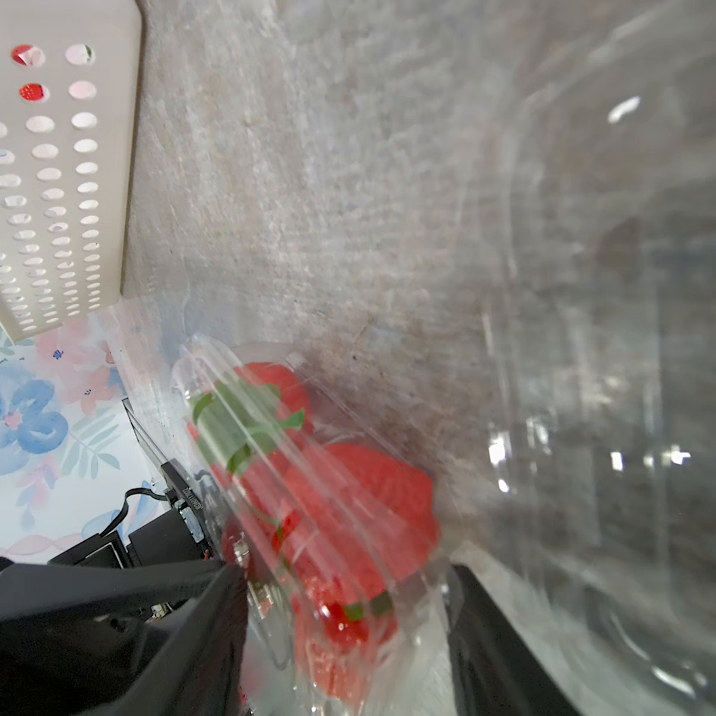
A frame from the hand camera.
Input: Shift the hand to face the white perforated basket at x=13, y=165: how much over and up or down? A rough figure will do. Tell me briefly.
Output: Approximately 6 in left and 3 in up.
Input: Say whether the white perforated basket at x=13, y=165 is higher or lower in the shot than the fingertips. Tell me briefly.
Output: In the shot, the white perforated basket at x=13, y=165 appears higher than the fingertips.
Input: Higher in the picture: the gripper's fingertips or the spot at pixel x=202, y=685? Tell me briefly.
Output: The gripper's fingertips are higher in the picture.
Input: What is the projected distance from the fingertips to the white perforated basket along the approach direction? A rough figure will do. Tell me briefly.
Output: The white perforated basket: 5 in.
